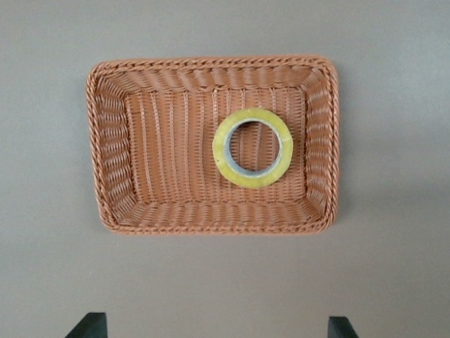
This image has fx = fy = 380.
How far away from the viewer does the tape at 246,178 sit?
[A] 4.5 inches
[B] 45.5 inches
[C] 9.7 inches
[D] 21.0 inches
D
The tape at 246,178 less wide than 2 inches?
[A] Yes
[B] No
B
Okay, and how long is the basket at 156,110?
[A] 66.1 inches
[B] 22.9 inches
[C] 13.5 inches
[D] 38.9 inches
C
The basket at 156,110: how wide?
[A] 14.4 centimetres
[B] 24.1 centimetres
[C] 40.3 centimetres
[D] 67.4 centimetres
B
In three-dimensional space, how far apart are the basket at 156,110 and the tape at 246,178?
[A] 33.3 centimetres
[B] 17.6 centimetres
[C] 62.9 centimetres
B
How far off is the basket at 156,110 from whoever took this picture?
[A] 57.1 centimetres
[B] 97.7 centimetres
A
